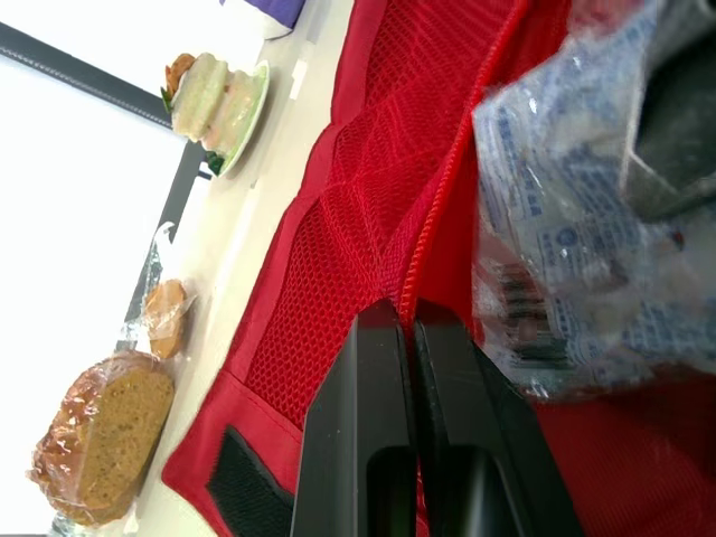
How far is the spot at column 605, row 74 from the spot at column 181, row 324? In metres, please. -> 0.374 m
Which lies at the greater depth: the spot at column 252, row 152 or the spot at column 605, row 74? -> the spot at column 252, row 152
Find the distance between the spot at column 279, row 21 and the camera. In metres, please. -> 0.414 m
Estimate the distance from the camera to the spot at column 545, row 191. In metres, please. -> 0.083 m
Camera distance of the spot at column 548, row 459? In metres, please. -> 0.059 m
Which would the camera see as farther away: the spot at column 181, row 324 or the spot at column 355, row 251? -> the spot at column 181, row 324
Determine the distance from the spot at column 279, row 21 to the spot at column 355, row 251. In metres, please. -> 0.369 m
